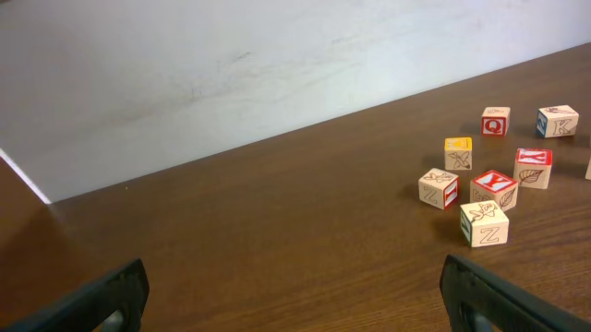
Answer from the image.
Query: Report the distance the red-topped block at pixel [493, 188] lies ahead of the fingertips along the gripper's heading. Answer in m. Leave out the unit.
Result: 0.188
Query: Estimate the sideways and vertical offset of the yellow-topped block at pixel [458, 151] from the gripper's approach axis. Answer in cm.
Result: 20.1 right / 7.3 down
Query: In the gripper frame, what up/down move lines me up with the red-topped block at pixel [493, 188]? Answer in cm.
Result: 7.8 down
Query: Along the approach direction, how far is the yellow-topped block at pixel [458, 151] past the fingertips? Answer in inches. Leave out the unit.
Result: 10.6
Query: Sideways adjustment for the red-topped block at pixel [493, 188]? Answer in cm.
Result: 19.8 right
